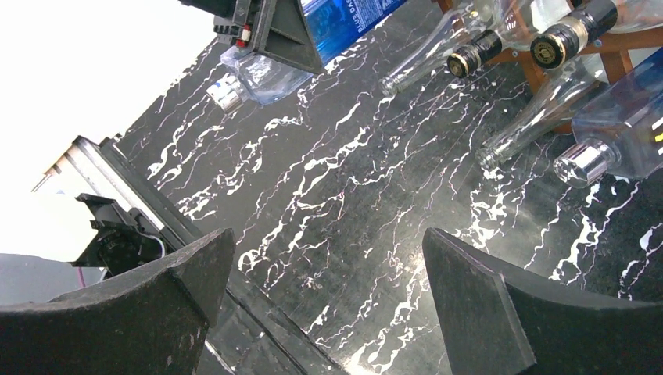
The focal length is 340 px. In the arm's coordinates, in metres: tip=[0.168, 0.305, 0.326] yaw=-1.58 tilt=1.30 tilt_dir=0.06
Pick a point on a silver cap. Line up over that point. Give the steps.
Silver cap: at (583, 163)
Where the gripper would land: (387, 302)
Error right in the picture: about 0.185 m
Error up in the picture: about 0.091 m
Picture right, in the arm's axes = (cos(yaw), sin(yaw)) = (cos(-1.58), sin(-1.58)) = (-0.009, -1.000)
Picture up, in the arm's axes = (-sin(yaw), cos(yaw)) = (1.000, -0.009)
Move = error right * picture right + error up * picture up = 0.185 * (-0.009, -1.000) + 0.091 * (1.000, -0.009) = (0.089, -0.186) m
Goal = tip + move = (0.168, 0.305) + (0.089, -0.186) = (0.257, 0.119) m
Length of the move = sqrt(0.089^2 + (-0.186)^2) = 0.206 m
Lined up already (within 0.02 m)? 0.206 >= 0.02, so no
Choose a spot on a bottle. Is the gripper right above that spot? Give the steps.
Bottle: at (618, 124)
Where the gripper would land: (387, 302)
Error right in the picture: about 0.209 m
Error up in the picture: about 0.113 m
Picture right, in the arm's axes = (cos(yaw), sin(yaw)) = (cos(-1.58), sin(-1.58)) = (-0.009, -1.000)
Picture up, in the arm's axes = (-sin(yaw), cos(yaw)) = (1.000, -0.009)
Move = error right * picture right + error up * picture up = 0.209 * (-0.009, -1.000) + 0.113 * (1.000, -0.009) = (0.111, -0.210) m
Goal = tip + move = (0.168, 0.305) + (0.111, -0.210) = (0.279, 0.095) m
Length of the move = sqrt(0.111^2 + (-0.210)^2) = 0.238 m
Lined up (within 0.02 m)? 0.238 >= 0.02, so no
